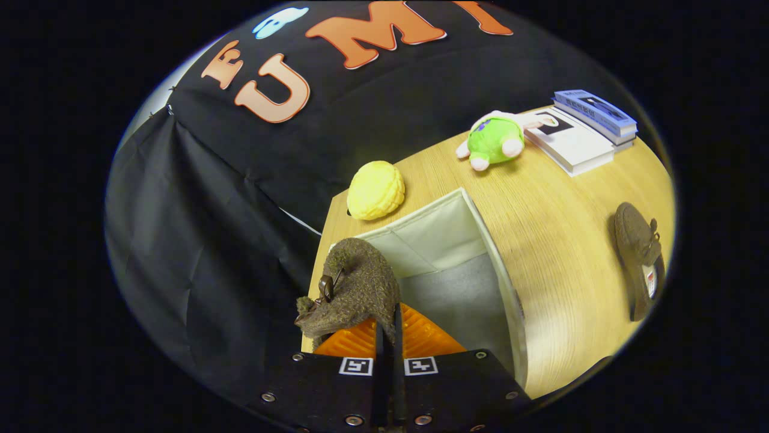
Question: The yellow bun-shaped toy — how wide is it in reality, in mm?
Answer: approximately 145 millimetres

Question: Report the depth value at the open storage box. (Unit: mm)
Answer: approximately 289 millimetres

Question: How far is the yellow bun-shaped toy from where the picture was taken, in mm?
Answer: approximately 438 millimetres

